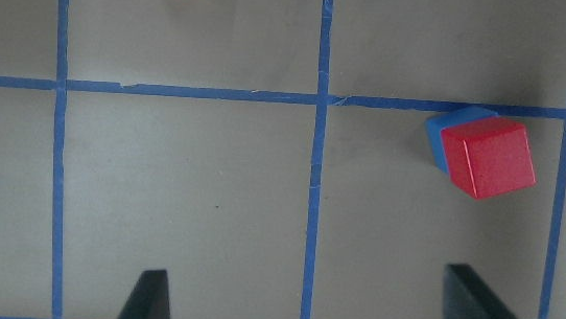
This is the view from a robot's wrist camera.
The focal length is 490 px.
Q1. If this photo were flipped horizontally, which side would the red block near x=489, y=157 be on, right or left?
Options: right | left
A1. left

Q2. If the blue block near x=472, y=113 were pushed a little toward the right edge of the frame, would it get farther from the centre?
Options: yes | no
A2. yes

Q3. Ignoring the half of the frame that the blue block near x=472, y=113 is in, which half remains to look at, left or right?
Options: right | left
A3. left

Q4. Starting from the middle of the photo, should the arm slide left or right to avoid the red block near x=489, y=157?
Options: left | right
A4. left

